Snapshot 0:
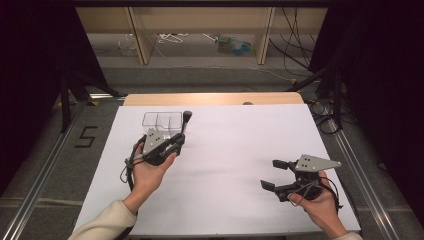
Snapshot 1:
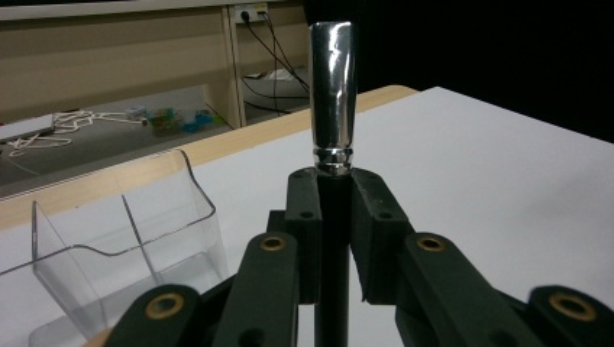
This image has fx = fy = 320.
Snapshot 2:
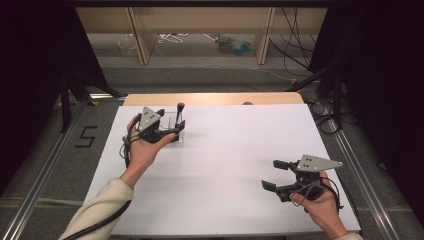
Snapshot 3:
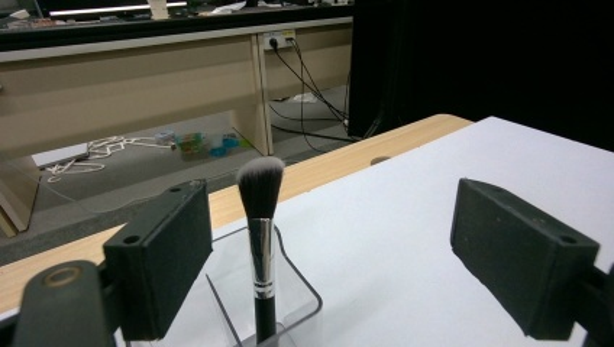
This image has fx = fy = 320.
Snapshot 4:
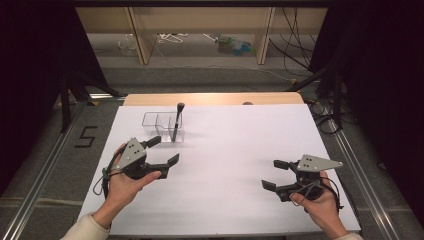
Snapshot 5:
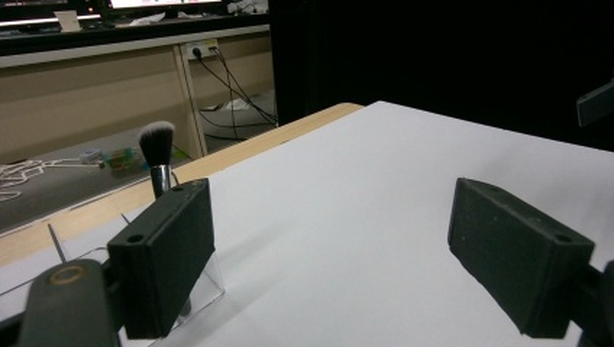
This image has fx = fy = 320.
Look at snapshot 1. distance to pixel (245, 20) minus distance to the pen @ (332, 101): 1.40 m
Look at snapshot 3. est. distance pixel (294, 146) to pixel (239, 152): 0.34 m
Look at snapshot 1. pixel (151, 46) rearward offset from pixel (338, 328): 1.25 m
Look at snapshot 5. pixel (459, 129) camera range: 0.47 m
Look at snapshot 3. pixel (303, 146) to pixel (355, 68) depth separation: 0.52 m
